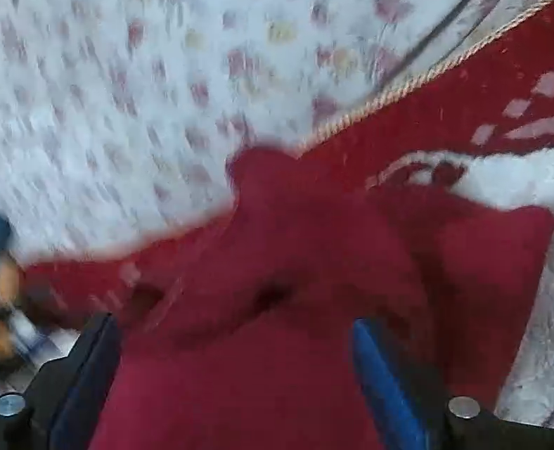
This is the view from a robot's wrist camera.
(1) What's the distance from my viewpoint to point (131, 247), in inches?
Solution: 25.8 inches
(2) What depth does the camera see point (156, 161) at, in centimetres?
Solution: 52.4 centimetres
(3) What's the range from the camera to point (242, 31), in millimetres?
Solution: 385 millimetres
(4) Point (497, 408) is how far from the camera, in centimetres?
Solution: 15.2 centimetres
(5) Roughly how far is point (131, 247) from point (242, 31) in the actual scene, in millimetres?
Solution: 403 millimetres
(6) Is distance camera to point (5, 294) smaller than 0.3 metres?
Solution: no
